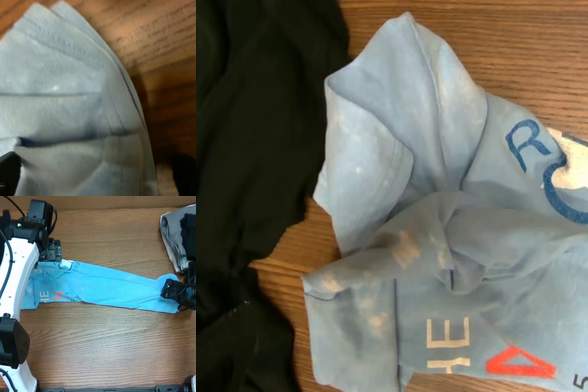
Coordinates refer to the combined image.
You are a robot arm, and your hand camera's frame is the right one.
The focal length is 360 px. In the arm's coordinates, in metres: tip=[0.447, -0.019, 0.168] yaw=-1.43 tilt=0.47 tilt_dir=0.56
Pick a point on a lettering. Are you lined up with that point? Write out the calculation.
Lettering: at (573, 180)
Going straight down, the gripper lands at: (469, 240)
Gap right in the image ≈ 0.069 m
Gap up in the image ≈ 0.042 m
Image right, in the arm's axes = (cos(yaw), sin(yaw)) = (cos(-1.43), sin(-1.43)) = (0.140, -0.990)
Image up, in the arm's axes = (-sin(yaw), cos(yaw)) = (0.990, 0.140)
Move = gap right * image right + gap up * image up = 0.069 * (0.140, -0.990) + 0.042 * (0.990, 0.140) = (0.051, -0.062) m
Target = tip + move = (0.447, -0.019) + (0.051, -0.062) = (0.498, -0.081) m
Length of the move = sqrt(0.051^2 + (-0.062)^2) = 0.080 m
Lined up (within 0.02 m)? 0.080 >= 0.02, so no
